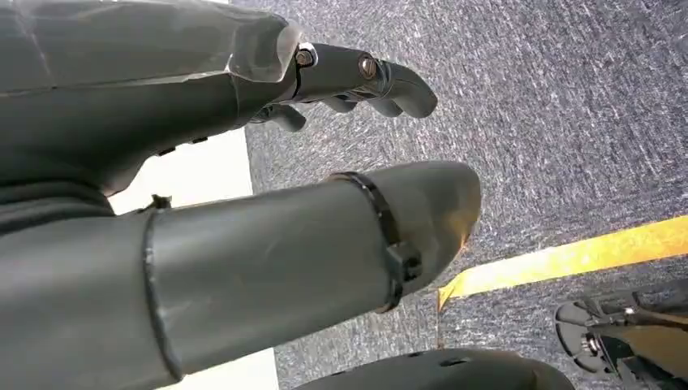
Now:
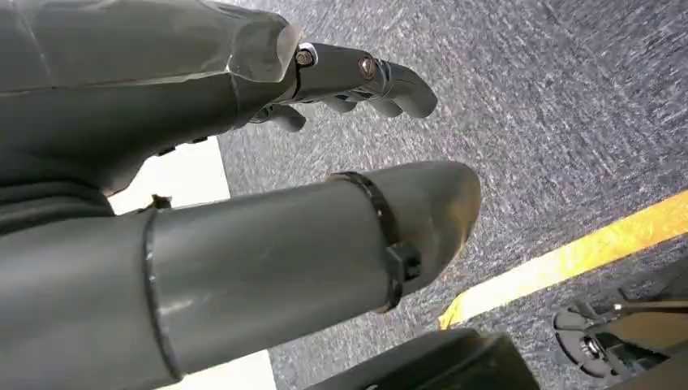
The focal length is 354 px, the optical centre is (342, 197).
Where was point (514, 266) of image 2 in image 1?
[527, 252]
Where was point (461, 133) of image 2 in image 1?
[497, 106]
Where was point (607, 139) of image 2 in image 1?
[659, 135]
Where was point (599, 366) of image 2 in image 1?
[594, 362]
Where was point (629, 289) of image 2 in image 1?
[644, 294]
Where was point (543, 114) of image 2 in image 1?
[593, 98]
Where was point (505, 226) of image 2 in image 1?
[526, 210]
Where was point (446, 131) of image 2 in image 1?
[482, 101]
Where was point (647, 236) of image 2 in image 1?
[677, 244]
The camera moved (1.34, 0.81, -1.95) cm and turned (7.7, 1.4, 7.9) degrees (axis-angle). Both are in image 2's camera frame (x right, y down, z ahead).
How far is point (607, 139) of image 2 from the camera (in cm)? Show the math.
Same point in image 1: (659, 135)
Lens distortion: small
With the camera's turn undone = (659, 135) rotated by (-7.7, -1.4, -7.9) degrees = (629, 143)
Disparity in x = 629 - 607 = 22 px
Pixels from centre = 629 - 342 = 287 px
Depth = (focal length × move right - pixels from centre × move ahead) / disparity = (354 × 1.34 - 287 × (-1.95)) / 22 = (474.36 - (-559.65)) / 22 = 1034.01 / 22 = 47.0 cm
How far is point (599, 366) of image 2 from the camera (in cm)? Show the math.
Same point in image 1: (594, 362)
Lens distortion: small
With the camera's turn undone = (594, 362) rotated by (-7.7, -1.4, -7.9) degrees = (622, 381)
Disparity in x = 622 - 599 = 23 px
Pixels from centre = 622 - 342 = 280 px
Depth = (focal length × move right - pixels from centre × move ahead) / disparity = (354 × 1.34 - 280 × (-1.95)) / 23 = (474.36 - (-546)) / 23 = 1020.36 / 23 = 44.4 cm
